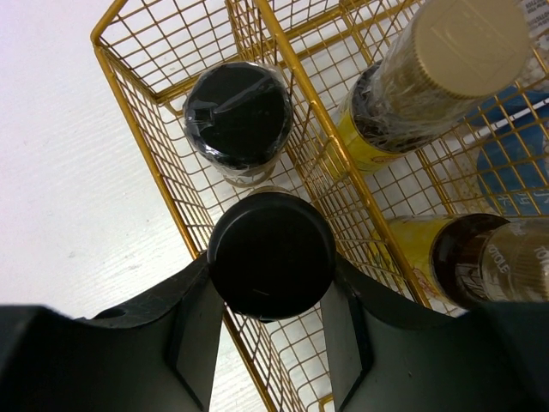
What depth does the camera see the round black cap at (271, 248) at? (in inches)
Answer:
4.4 inches.
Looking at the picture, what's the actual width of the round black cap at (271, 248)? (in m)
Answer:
0.042 meters.
